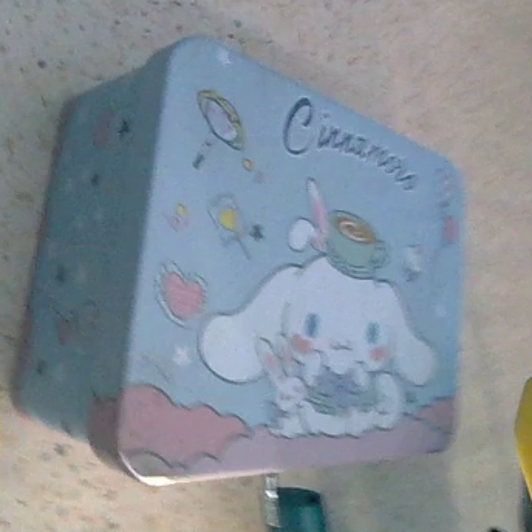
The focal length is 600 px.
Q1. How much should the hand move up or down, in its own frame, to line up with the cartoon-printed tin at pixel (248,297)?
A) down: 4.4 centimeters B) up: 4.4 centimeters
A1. A) down: 4.4 centimeters

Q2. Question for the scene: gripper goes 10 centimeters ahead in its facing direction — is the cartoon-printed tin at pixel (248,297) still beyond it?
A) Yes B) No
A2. B) No

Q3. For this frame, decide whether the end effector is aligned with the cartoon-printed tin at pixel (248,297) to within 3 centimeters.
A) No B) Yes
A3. A) No

